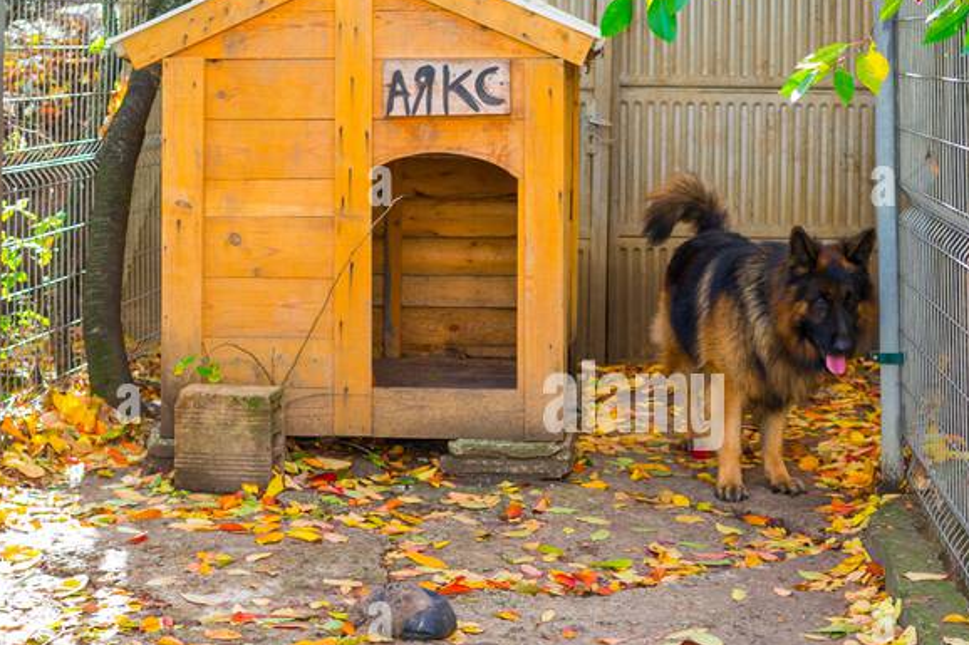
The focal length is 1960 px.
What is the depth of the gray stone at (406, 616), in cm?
589.1
